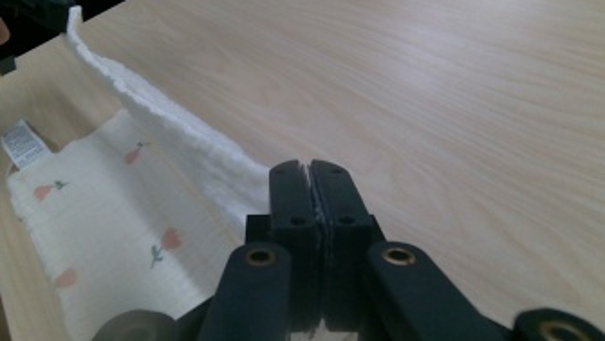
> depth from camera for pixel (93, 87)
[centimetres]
~40.2cm
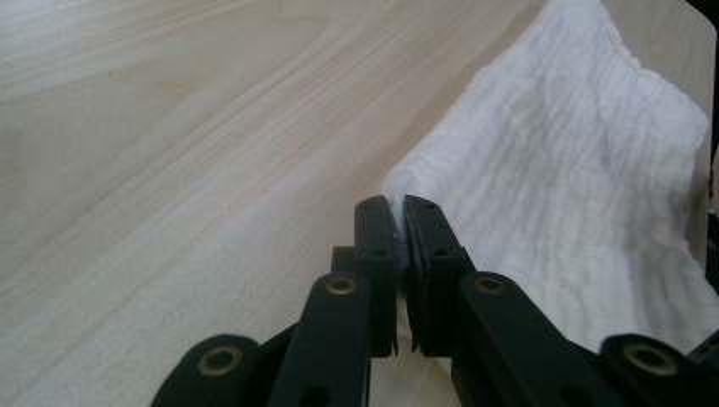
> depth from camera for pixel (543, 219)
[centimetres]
~15.9cm
